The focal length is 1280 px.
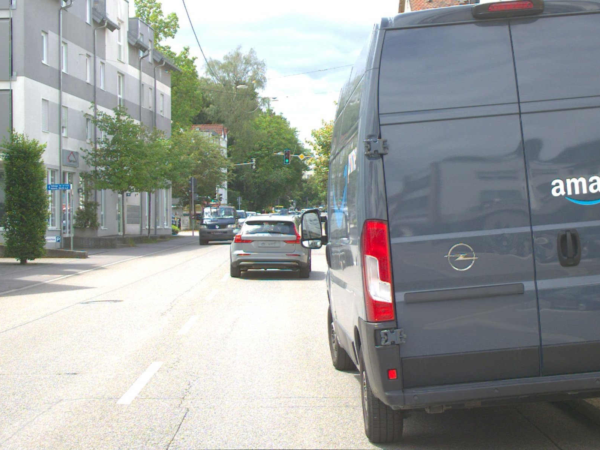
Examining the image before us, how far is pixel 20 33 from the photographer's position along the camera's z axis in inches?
2036

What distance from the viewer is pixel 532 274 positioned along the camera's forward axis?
24.7ft

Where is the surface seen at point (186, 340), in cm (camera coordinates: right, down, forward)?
(-142, 143, 1596)

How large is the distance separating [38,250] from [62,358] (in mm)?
26438

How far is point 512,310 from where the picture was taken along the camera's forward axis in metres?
7.44

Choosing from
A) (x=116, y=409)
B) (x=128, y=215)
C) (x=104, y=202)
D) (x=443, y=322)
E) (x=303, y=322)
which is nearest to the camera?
(x=443, y=322)

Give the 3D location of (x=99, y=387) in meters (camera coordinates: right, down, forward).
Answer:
(-1.80, 1.45, 11.54)

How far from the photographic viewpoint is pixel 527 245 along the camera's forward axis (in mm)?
7414

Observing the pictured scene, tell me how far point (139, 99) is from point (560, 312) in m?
64.6

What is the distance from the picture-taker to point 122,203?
66.6 meters

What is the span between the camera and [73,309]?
70.3 feet

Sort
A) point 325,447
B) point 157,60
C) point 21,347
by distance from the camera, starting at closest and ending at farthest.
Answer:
1. point 325,447
2. point 21,347
3. point 157,60

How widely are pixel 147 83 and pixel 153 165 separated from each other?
14.7 metres

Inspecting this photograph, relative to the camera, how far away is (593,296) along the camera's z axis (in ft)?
24.4

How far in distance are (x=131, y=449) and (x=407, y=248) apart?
94.5 inches

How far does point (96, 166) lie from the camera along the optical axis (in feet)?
201

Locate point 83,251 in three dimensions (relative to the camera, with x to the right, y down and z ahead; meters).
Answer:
(-7.90, 0.95, 46.84)

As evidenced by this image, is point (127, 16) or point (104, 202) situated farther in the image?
point (127, 16)

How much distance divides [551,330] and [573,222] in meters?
0.63

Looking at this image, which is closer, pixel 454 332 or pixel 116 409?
pixel 454 332

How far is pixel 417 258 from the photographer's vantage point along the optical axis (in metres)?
7.47

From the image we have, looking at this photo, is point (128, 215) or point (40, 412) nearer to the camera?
point (40, 412)

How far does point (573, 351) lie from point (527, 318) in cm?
33
